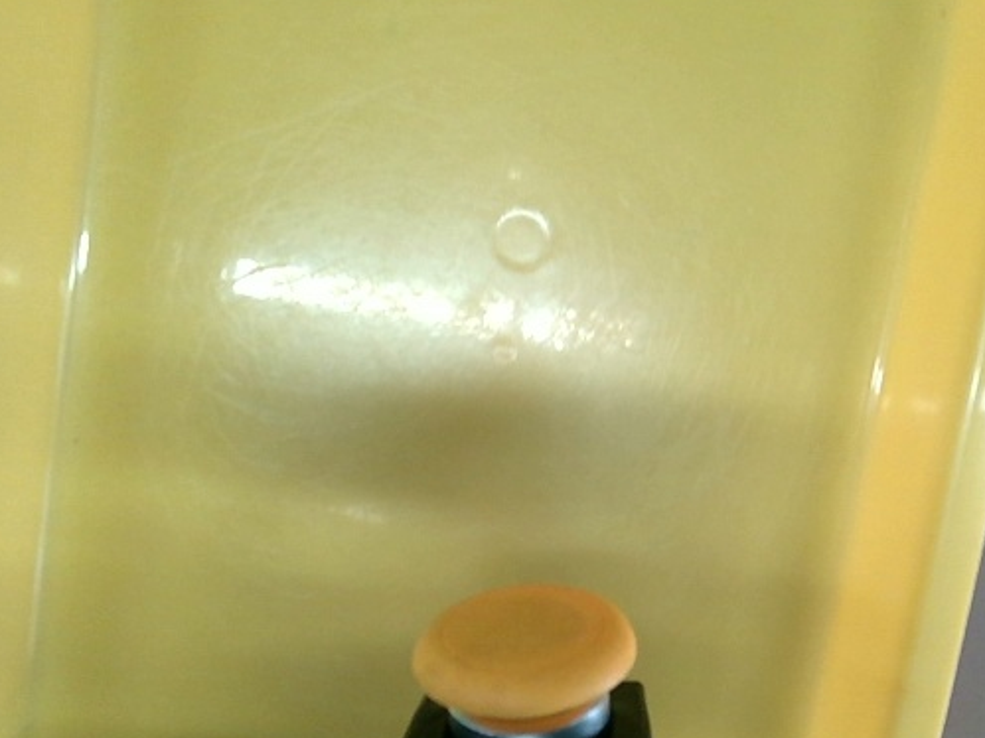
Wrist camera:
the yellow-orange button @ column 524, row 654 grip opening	41 millimeters
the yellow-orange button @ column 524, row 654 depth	139 millimeters
